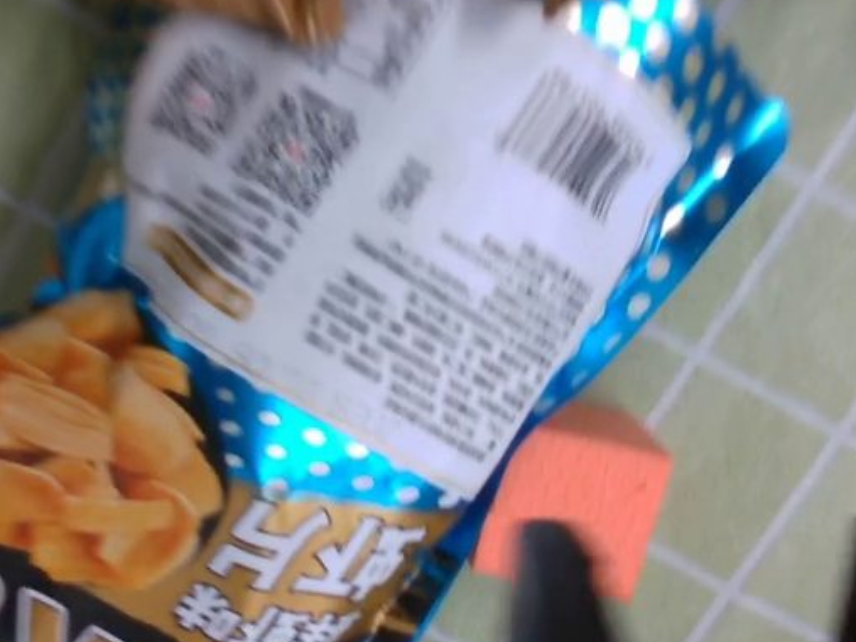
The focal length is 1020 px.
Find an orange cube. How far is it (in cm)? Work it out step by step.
Pixel: (578, 489)
Edge pixels: (503, 476), (654, 524)
Apparent size = √((654 - 503)² + (524 - 476)²) = 158 px
Actual size ≈ 3.3 cm
Depth = focal length × actual size / apparent size = 1020 × 3.3 / 158 = 21.3 cm
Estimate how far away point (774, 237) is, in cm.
23.1
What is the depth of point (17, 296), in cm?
24.1
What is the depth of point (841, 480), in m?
0.243
